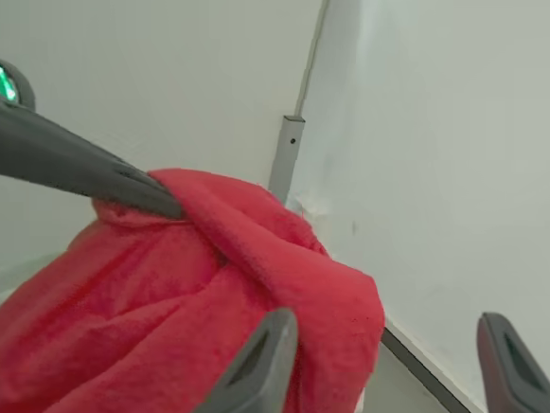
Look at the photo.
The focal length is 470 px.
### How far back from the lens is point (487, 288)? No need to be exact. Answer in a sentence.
I'd say 61 centimetres.

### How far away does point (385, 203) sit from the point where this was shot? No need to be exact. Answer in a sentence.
It's about 78 centimetres away.

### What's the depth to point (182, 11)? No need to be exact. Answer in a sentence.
It's 70 centimetres away.

